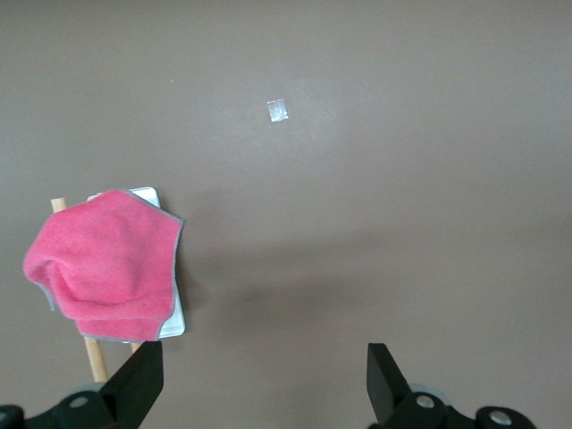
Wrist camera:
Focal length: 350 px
Prompt: If I'm looking through this camera, how far away is the point at column 187, row 384? In cm, please.
Response: 56.6 centimeters

Prompt: Measure how far the point at column 83, row 148 and the point at column 272, row 100 are from each other. In cm, please.
Response: 29.1 centimeters

Prompt: The point at column 204, row 276 closer than 30 centimeters to the lens? Yes or no?
Response: no

Prompt: please estimate depth for the point at column 417, row 319
In cm, please.
Response: 55.8 centimeters

Prompt: Say the depth of the point at column 159, row 398. In cm, please.
Response: 56.8 centimeters

Prompt: how far away is the point at column 349, row 395 from the point at column 204, row 276
In cm, please.
Response: 31.2 centimeters

